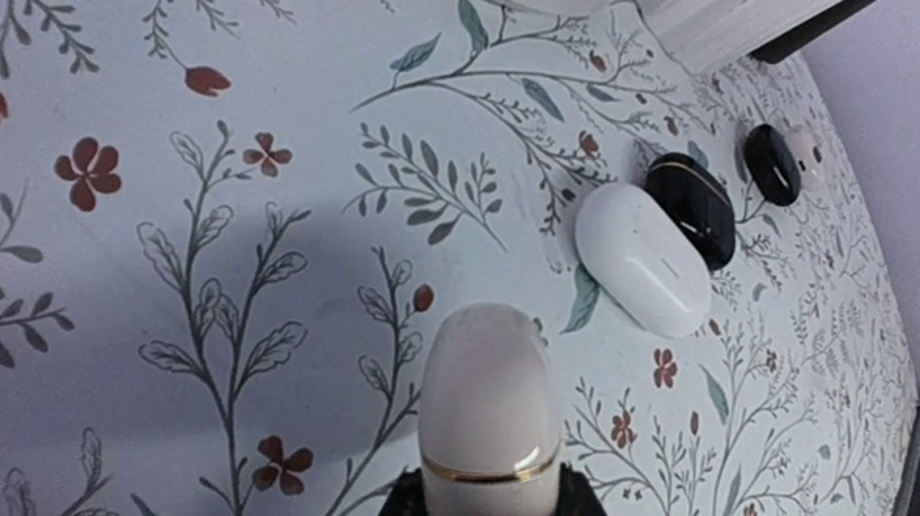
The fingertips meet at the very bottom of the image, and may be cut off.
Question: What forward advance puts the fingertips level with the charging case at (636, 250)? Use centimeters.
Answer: 8.7 centimeters

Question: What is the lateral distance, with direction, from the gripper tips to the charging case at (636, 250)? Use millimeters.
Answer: 47 millimeters right

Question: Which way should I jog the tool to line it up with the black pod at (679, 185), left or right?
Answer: Right

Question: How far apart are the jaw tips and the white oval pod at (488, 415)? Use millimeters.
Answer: 33 millimeters

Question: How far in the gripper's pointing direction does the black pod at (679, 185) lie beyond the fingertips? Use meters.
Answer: 0.131 meters

